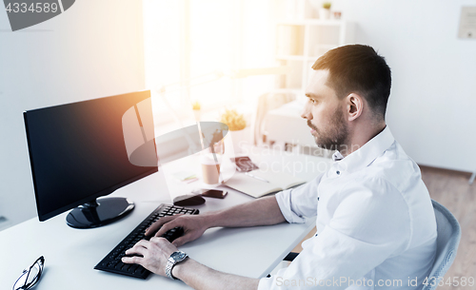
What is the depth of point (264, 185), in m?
1.597
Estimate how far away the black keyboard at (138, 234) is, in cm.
110.8
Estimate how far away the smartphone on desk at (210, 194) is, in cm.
148.4
